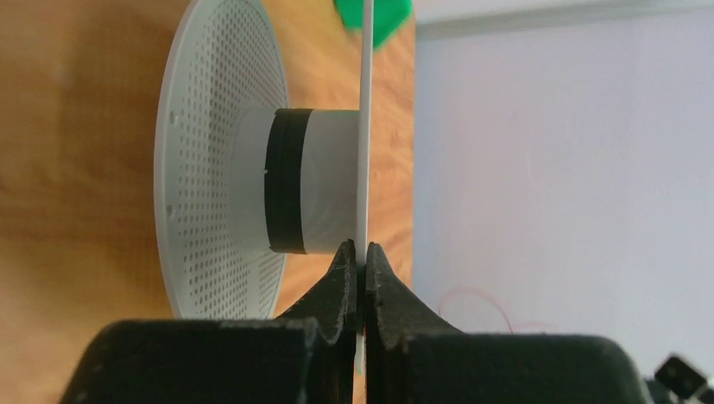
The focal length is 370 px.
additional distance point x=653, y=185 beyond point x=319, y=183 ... 52 centimeters
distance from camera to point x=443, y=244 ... 86 centimeters
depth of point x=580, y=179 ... 75 centimeters
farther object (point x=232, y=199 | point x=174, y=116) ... point x=232, y=199
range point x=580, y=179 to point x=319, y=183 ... 74 centimeters
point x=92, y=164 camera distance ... 16 centimeters
